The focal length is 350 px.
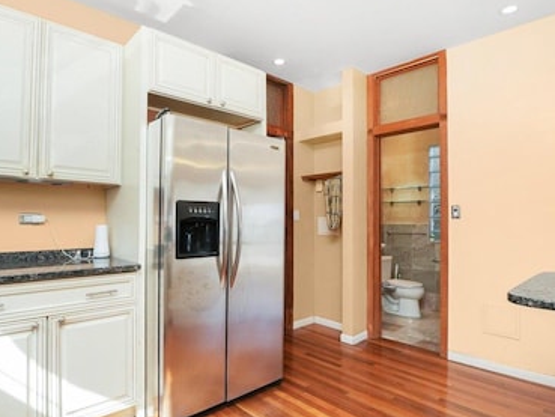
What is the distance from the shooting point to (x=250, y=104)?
2.65m

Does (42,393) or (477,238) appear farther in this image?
(477,238)

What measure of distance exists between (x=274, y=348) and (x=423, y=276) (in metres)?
3.28

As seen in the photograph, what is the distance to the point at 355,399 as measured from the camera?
2.28 meters

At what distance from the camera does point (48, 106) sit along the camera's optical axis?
6.49ft

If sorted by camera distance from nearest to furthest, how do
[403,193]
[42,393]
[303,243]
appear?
[42,393], [303,243], [403,193]

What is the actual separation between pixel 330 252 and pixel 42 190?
2.85 meters

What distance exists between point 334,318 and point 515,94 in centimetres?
260

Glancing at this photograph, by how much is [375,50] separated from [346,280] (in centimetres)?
210

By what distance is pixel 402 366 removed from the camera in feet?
9.35

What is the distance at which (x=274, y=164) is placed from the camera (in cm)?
244

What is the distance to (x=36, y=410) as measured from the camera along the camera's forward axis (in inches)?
61.9

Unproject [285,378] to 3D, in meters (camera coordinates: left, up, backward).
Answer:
(-0.05, -1.30, -2.57)

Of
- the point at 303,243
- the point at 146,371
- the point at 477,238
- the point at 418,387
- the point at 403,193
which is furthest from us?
the point at 403,193

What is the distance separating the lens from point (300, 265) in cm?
393

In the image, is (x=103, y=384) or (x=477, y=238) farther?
(x=477, y=238)

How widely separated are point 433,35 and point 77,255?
10.5 feet

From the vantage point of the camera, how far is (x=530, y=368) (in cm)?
267

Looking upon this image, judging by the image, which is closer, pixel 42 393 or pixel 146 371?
pixel 42 393

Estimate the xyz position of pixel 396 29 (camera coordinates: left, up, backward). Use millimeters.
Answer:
(-905, 1370, -2929)

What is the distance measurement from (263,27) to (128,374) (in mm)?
2627

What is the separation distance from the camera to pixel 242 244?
2202 millimetres

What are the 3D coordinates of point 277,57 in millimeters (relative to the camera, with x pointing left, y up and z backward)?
(21, 1347, -3329)
